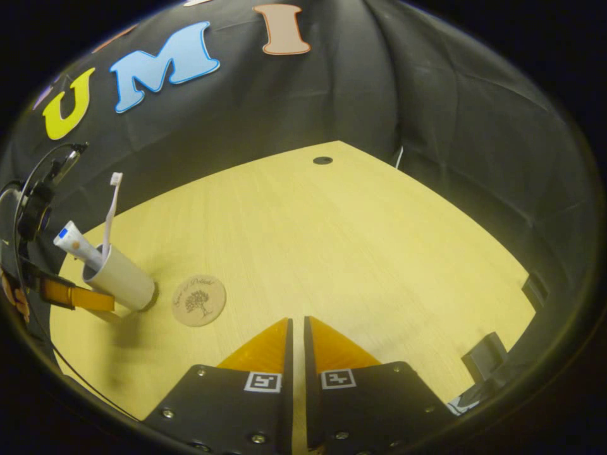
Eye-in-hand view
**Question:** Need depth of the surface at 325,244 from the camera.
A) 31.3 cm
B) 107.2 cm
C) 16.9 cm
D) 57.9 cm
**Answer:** A)

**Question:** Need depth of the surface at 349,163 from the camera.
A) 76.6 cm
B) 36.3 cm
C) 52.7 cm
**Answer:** C)

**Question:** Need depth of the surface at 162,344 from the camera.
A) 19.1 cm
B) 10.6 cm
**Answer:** A)

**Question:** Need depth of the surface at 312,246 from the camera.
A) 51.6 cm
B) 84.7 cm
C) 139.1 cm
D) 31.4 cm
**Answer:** D)

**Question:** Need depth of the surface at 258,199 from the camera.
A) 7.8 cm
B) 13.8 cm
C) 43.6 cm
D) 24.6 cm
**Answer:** C)

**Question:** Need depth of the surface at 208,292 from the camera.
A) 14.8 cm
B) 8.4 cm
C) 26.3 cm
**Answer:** C)

